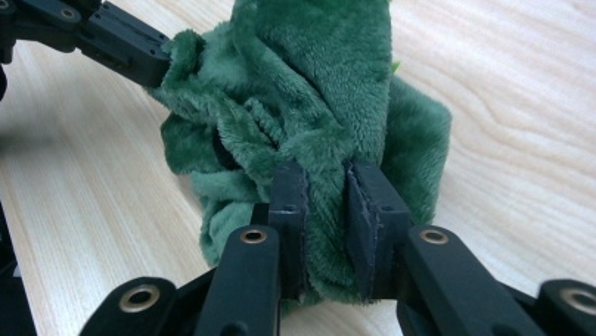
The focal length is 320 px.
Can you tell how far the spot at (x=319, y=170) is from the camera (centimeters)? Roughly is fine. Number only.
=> 9
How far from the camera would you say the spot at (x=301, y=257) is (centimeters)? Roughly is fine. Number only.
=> 8
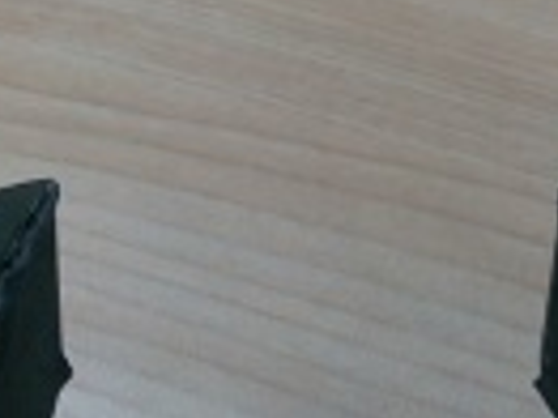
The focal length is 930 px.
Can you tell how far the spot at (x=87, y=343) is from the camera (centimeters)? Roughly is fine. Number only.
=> 15
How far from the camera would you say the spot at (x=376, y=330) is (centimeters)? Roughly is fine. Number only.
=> 15
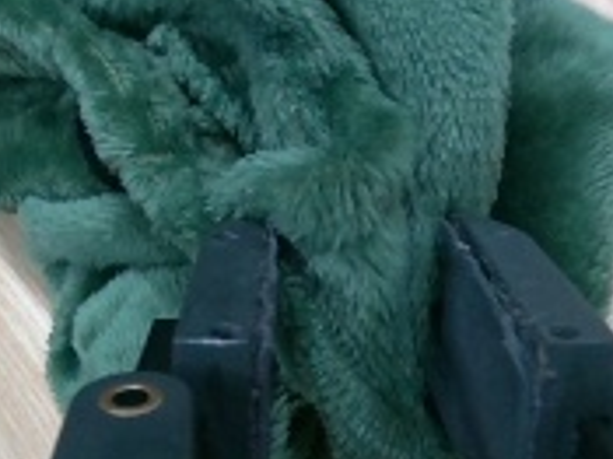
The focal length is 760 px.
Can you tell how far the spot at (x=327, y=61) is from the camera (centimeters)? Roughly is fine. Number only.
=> 10
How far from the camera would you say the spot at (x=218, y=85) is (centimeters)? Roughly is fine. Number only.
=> 11
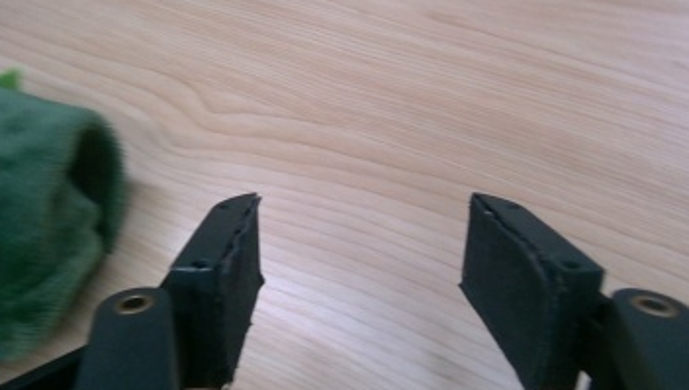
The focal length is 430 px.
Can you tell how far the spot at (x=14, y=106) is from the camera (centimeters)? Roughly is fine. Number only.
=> 14
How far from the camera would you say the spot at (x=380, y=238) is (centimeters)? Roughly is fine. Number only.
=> 16
